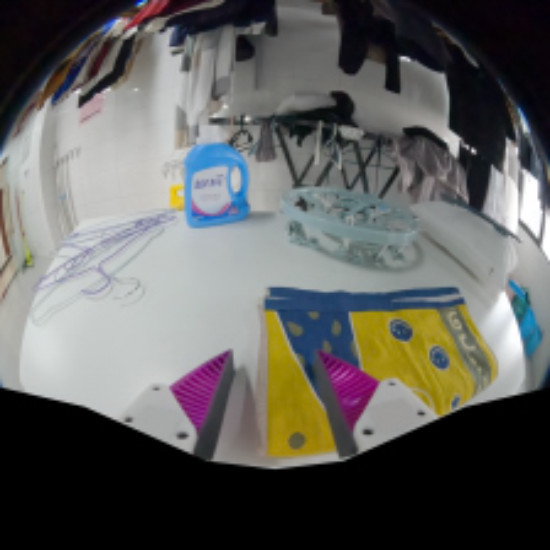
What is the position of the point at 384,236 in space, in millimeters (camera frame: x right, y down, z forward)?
(183, -63, 325)

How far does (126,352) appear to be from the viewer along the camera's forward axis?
18.8 centimetres

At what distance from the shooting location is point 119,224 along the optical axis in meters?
0.477

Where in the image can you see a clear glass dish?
(344,222)

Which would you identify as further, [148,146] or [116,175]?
[116,175]

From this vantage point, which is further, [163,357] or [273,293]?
[273,293]

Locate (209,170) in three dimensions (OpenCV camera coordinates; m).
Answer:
(-0.138, -0.219, 0.402)

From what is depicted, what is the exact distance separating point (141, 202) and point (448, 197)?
6.779 ft

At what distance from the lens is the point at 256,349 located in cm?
21.6

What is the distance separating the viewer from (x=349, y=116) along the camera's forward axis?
0.919 metres

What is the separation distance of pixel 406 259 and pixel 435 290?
0.446ft

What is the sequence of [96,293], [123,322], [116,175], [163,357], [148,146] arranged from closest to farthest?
[163,357] → [123,322] → [96,293] → [148,146] → [116,175]

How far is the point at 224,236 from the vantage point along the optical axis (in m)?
0.426

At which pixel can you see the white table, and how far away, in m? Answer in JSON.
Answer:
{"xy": [173, 308], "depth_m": 0.255}

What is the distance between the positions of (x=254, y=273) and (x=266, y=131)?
3.515 feet

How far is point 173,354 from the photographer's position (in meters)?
0.198

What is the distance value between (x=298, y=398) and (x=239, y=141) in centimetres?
102.8

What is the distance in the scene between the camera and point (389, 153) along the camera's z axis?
0.866 m

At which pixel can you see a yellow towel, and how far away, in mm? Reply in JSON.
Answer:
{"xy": [389, 344], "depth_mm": 211}

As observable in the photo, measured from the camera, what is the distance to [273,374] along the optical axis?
7.31 inches
